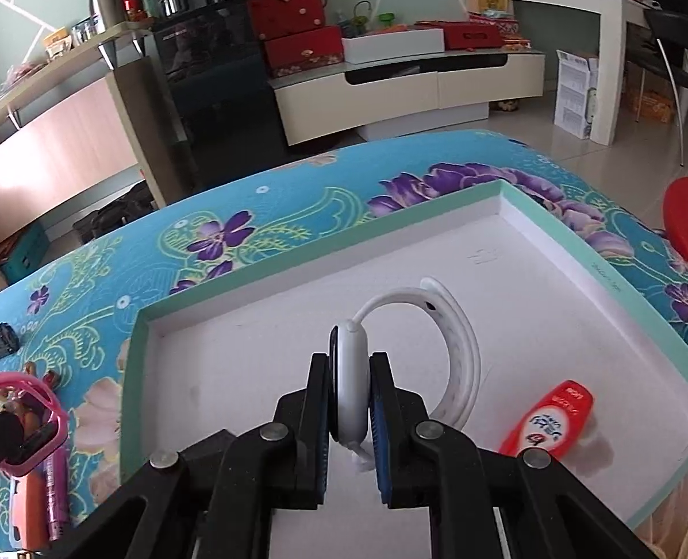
From this vantage point, how far off is the point at (400, 80)? Reply in plain English. Estimated at 1.180 meters.
At what distance from the camera does the red-and-white tube near (553, 419) appear? Reply in plain English. Around 0.126 meters.
Which one is farther, camera-wise: the point at (261, 208) or the point at (615, 306)? Reply in plain English. The point at (261, 208).
how far is it the box floor near (254, 338) to the red-and-white tube near (553, 419)
Reply in plain English. About 0.178 meters, straight-line.
For the point at (463, 242) and the point at (74, 209), whose distance to the camera is larger? Reply in plain English. That's the point at (74, 209).
i need the depth for the point at (291, 256)
Reply in plain English. 0.234 meters from the camera.
How far does the box floor near (254, 338) lie from the point of view of this shot? Reply in plain English. 0.221 meters.
